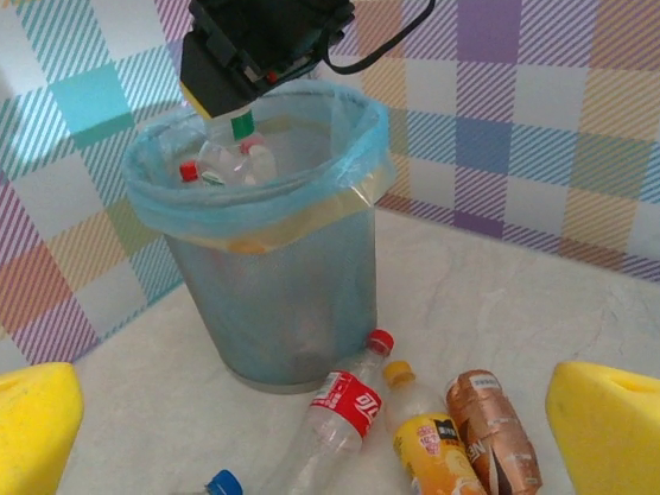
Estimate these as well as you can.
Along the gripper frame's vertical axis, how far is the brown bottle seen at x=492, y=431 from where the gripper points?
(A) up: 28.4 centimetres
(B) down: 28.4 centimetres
B
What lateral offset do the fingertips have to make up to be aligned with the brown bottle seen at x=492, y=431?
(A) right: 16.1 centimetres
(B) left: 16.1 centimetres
A
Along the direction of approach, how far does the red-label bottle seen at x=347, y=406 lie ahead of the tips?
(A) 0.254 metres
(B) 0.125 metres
A
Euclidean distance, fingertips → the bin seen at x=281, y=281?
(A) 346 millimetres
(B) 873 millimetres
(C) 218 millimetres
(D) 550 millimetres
A
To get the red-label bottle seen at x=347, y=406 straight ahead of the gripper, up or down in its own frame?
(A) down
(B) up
A
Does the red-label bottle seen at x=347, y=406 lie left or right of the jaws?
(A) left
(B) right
B
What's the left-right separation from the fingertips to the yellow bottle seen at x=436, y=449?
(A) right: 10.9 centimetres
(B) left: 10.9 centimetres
A
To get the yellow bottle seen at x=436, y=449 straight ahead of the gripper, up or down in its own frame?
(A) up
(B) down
B
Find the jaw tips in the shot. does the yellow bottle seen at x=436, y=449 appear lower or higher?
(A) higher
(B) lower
B
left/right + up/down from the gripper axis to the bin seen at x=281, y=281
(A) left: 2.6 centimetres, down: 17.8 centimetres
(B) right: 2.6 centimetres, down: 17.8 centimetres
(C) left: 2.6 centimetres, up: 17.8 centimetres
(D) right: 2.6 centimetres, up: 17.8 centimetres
A
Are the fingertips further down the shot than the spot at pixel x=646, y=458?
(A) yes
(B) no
B
